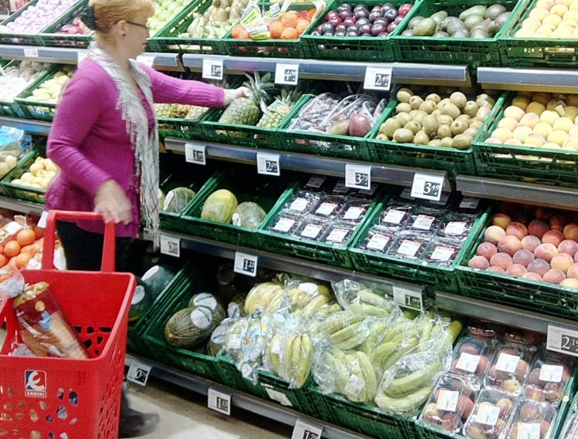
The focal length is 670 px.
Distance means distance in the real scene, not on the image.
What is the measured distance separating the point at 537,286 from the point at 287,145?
51.5 inches

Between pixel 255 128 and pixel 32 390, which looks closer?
pixel 32 390

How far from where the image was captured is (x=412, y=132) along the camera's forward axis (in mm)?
2721

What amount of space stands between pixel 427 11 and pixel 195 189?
1.63 meters

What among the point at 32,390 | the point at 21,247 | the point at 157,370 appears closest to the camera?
the point at 32,390

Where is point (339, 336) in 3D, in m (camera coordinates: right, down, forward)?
(0.20, 0.47, 2.67)

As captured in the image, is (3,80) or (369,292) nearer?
(369,292)

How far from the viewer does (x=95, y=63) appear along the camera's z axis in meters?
2.55

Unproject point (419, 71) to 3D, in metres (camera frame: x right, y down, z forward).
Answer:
(0.55, -0.62, 2.75)

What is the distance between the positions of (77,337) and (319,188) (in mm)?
1386

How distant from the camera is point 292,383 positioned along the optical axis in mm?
2669

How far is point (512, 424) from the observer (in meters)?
2.28

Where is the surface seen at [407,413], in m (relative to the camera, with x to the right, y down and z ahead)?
(0.44, 0.71, 2.44)

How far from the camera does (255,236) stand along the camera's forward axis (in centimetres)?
307

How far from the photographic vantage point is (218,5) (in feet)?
13.0

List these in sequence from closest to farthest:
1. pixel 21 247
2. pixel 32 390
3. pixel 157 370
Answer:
pixel 32 390, pixel 157 370, pixel 21 247

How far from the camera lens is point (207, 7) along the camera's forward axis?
4012 mm

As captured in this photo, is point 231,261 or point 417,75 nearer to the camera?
point 417,75

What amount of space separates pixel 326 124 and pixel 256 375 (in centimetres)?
117

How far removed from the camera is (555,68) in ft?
8.06

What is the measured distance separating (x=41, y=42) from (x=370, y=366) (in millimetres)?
3093

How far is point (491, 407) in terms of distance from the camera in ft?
7.60

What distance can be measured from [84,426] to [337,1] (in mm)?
2208
